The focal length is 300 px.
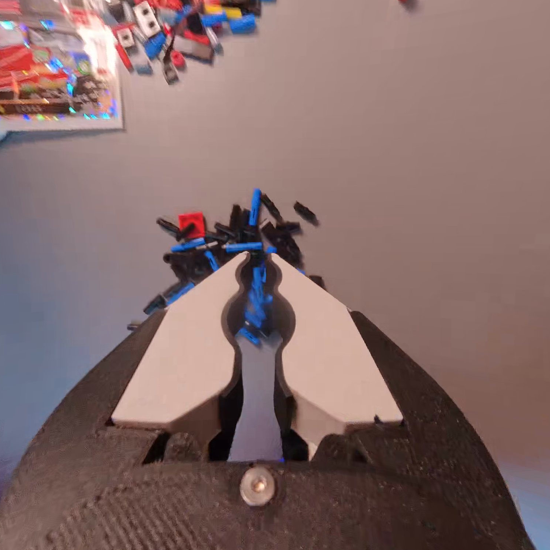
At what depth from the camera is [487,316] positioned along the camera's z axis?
0.21 metres

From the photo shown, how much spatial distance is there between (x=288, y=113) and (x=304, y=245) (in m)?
0.09

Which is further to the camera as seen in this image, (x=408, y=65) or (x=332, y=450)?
(x=408, y=65)

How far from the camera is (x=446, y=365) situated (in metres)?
0.21

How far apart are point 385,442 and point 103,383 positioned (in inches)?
2.57

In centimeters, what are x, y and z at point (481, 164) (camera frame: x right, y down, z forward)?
(13.1, -7.1, 20.1)

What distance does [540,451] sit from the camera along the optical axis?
0.726 ft

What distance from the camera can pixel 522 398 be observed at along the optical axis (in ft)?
0.71

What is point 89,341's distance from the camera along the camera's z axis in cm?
20.8

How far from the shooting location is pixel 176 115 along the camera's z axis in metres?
0.20

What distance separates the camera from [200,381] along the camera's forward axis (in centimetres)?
7.1

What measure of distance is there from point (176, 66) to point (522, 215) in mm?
245

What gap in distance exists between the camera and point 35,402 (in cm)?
21.2

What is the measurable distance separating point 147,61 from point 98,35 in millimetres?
35

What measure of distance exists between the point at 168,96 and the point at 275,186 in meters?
0.09

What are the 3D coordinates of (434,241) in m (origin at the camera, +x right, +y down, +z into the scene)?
(0.105, -0.022, 0.205)

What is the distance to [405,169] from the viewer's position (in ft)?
0.66

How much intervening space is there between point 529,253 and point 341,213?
12.7 centimetres

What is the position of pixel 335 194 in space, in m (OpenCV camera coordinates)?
(0.039, -0.054, 0.201)
